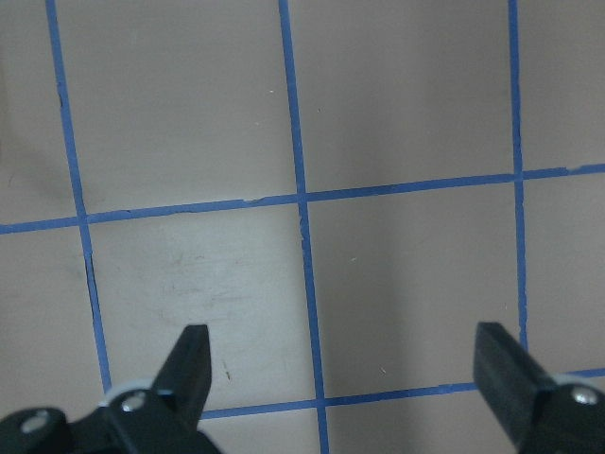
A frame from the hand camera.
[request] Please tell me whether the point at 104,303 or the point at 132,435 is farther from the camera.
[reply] the point at 104,303
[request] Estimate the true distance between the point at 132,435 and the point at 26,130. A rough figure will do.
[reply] 48cm
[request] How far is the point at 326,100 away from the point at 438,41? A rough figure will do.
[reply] 13cm
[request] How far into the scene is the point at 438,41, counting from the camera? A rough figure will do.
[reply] 46cm
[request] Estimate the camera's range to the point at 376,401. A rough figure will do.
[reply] 51cm
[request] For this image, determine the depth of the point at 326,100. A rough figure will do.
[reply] 47cm
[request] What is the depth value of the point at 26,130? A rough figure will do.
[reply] 46cm
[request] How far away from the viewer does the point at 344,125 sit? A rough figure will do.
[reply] 47cm
